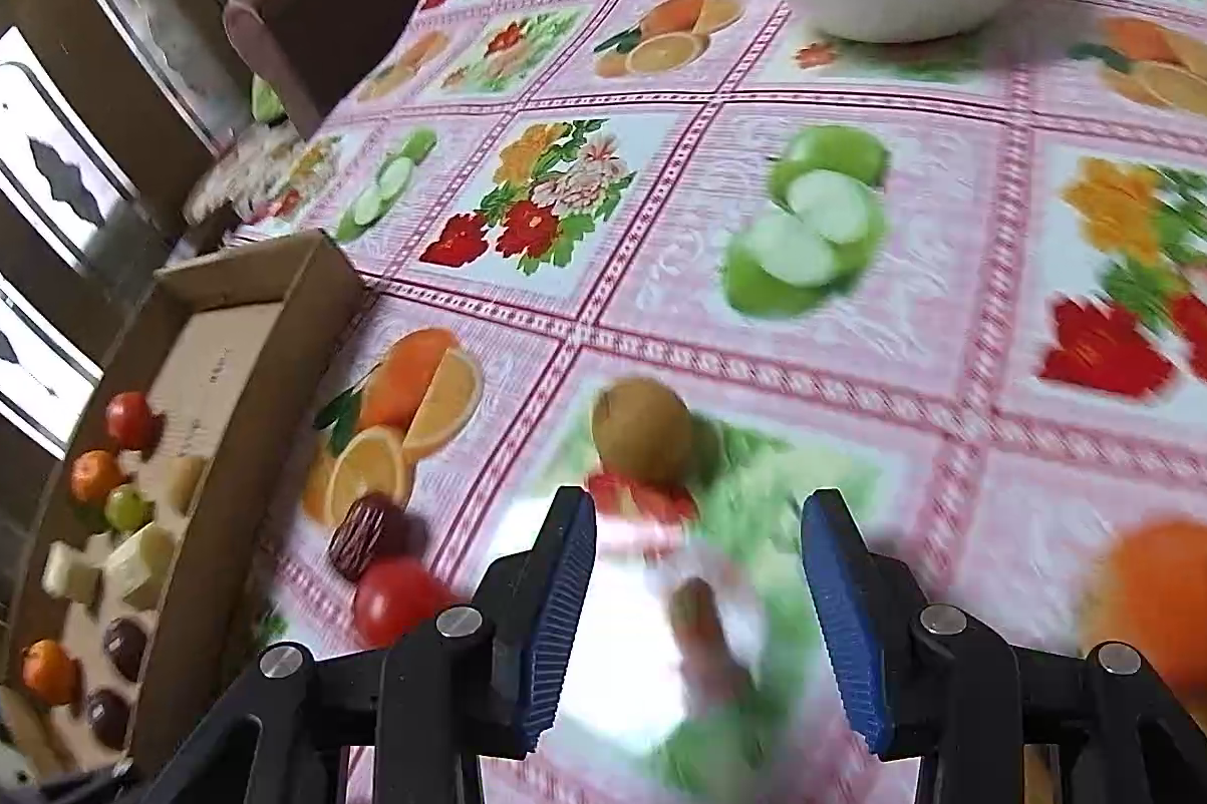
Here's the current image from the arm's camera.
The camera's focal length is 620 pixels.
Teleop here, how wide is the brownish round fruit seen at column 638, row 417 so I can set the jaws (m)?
About 0.025 m.
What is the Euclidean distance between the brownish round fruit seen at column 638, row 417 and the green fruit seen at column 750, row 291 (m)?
About 0.060 m.
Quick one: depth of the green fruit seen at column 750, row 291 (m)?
About 0.186 m.
